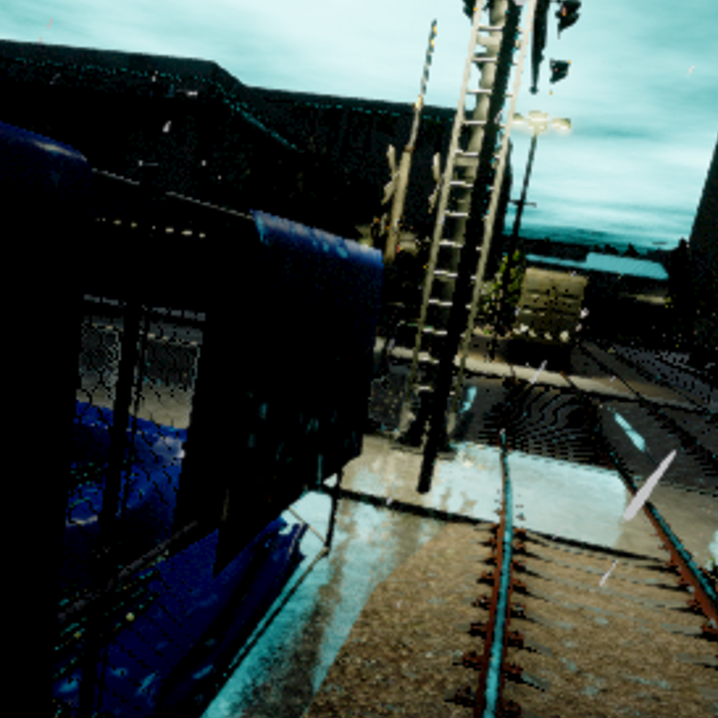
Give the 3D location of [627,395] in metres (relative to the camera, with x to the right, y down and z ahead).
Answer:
(9.57, 1.46, 31.28)

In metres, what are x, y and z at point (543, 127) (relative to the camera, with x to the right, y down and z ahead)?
(7.31, -9.20, 35.51)

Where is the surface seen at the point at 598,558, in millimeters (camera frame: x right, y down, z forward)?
(2878, 2465, 10369)

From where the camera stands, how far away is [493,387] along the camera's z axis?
28248 millimetres

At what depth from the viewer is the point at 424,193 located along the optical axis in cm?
6584

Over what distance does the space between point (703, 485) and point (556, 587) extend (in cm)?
925

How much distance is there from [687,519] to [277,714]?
9.19 metres

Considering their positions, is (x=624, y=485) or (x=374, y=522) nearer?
(x=374, y=522)

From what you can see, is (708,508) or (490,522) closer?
(490,522)

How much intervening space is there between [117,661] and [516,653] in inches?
128

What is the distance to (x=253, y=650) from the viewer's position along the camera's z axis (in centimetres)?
634

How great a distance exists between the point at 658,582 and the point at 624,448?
1083cm

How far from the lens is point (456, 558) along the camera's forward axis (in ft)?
30.4

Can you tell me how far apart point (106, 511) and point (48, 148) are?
4.91ft

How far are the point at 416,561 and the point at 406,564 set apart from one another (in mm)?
165

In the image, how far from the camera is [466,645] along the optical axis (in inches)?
268

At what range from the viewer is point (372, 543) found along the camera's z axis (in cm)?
954

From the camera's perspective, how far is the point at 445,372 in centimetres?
1147

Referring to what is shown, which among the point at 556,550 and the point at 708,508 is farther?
the point at 708,508

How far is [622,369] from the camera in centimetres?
4552

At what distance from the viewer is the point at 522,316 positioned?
3732cm
